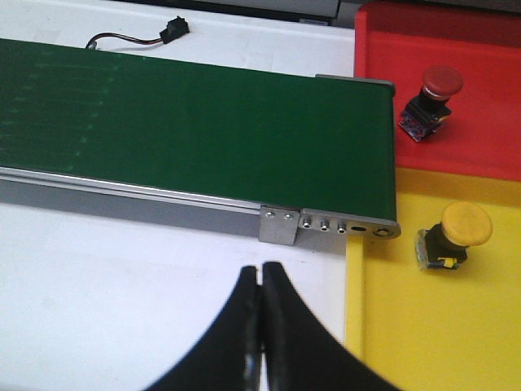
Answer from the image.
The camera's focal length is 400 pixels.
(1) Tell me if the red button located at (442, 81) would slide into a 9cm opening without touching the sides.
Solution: Yes
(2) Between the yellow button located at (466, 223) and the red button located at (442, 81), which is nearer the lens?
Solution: yellow button
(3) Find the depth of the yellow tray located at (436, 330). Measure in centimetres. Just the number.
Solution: 33.8
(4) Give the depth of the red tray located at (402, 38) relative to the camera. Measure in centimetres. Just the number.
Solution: 53.3
